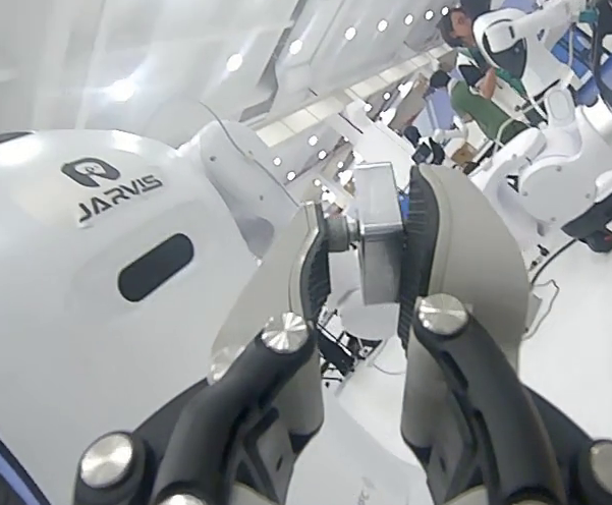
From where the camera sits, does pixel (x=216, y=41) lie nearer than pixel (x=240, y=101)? Yep
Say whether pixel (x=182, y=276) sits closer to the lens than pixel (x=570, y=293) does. Yep
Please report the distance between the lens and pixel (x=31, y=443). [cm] About 27 centimetres
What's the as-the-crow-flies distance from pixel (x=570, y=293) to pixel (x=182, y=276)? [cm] About 267 centimetres
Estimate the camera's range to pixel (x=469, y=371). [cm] About 8 centimetres
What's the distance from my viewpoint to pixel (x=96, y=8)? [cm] About 407 centimetres
